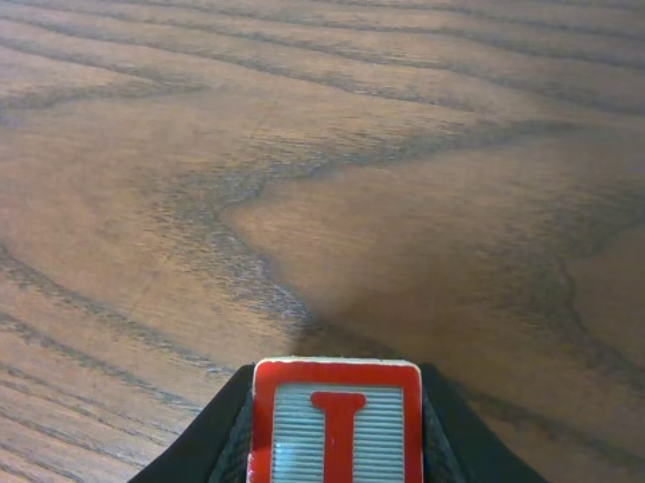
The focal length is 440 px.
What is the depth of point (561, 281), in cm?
10.4
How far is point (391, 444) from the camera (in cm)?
7.4
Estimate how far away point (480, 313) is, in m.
0.11
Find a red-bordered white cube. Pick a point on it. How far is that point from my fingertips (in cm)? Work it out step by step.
Where the fingertips would meet: at (328, 399), depth: about 9.5 cm
Red-bordered white cube: at (337, 407), depth: about 7.5 cm
Forward = object depth - fingertip depth = 7.5 - 9.5 = -2.0 cm
Right of the fingertips: about 0.2 cm
Down from the fingertips: about -0.6 cm
Distance = sqrt(forward^2 + right^2 + down^2) = sqrt((-2.0)^2 + 0.2^2 + (-0.6)^2) = 2.1 cm
